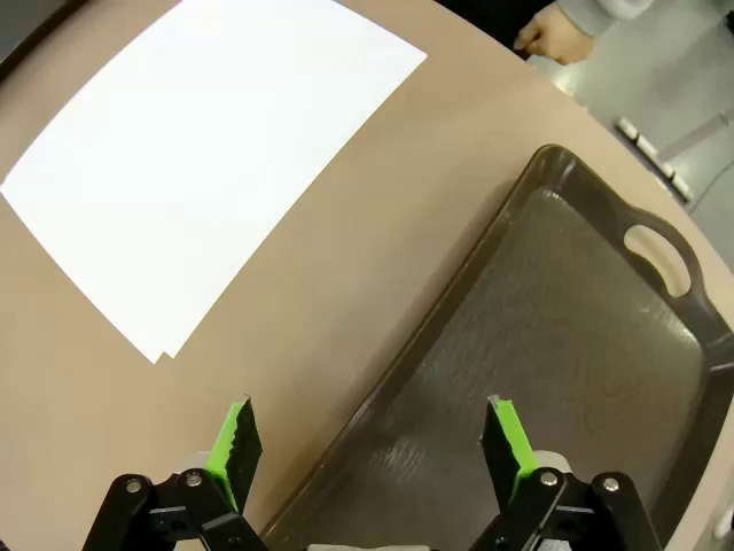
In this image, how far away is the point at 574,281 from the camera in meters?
0.276

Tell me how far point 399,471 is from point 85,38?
43.6cm

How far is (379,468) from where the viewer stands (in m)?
0.234

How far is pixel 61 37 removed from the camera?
0.845 ft

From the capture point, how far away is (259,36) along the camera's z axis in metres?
0.282

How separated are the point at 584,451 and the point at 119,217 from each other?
364mm

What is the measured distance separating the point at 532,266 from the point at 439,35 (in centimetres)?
21.2

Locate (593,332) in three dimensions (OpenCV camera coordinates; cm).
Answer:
(16.5, 3.4, 27.2)

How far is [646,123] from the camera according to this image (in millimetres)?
1531

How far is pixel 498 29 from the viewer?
486 mm

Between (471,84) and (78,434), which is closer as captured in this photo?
(78,434)

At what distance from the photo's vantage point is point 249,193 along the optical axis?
258 mm

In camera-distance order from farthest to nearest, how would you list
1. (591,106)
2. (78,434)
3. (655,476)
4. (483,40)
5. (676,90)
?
1. (676,90)
2. (591,106)
3. (483,40)
4. (655,476)
5. (78,434)

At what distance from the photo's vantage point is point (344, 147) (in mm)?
273

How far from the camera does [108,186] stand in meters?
0.244

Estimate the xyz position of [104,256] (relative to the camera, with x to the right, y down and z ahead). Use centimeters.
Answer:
(-17.5, -2.0, 23.6)

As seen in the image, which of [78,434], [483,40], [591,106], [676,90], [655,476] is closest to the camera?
[78,434]

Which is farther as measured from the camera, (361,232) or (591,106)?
(591,106)

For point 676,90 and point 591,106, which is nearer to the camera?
point 591,106

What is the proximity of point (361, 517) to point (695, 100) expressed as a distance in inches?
105.65

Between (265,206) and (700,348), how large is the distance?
0.385 m

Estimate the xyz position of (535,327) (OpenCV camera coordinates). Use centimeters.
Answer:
(11.3, 2.8, 26.5)

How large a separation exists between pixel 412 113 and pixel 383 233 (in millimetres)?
98
